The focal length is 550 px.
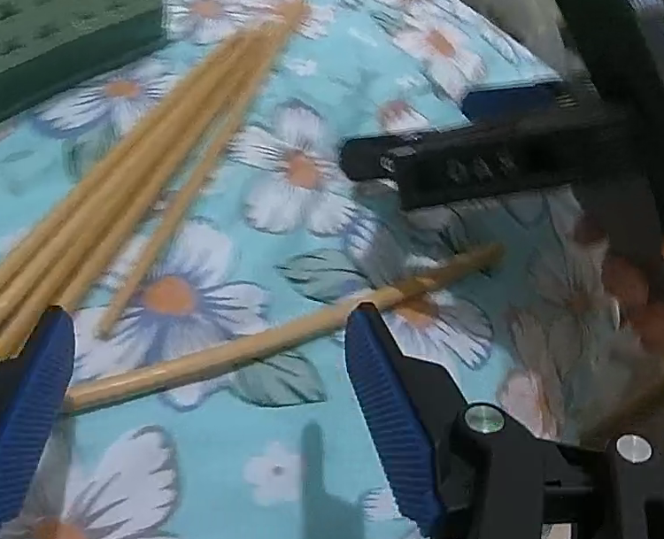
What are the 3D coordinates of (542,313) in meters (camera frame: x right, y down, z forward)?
(0.089, 0.021, 0.216)

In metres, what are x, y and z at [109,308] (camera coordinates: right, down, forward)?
(-0.067, 0.013, 0.156)

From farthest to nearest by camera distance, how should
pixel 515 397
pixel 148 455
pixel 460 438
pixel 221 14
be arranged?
pixel 221 14, pixel 515 397, pixel 148 455, pixel 460 438

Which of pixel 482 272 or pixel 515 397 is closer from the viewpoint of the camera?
pixel 515 397

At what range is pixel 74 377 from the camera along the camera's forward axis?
0.14 m

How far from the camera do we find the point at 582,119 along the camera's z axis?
0.15 meters

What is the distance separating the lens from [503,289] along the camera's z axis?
212 mm

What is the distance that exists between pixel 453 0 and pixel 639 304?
264 millimetres

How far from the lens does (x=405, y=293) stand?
0.635 feet

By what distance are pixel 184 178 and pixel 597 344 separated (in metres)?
0.20

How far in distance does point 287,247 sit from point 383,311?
0.133ft

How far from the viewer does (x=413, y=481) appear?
0.08 metres

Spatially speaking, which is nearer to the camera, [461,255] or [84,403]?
[84,403]

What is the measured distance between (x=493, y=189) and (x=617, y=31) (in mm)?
64

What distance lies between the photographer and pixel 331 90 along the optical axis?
0.822 ft

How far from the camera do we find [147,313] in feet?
0.52

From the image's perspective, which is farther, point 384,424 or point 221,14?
point 221,14

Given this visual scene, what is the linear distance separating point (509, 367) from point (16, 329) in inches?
6.50

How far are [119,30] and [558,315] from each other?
0.773 ft

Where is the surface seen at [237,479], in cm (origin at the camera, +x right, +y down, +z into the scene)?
(-2.3, 5.8, 14.0)

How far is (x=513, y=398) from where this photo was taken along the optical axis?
184mm

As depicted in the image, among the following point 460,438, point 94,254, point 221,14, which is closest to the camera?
point 460,438

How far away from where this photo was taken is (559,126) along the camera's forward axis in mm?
150
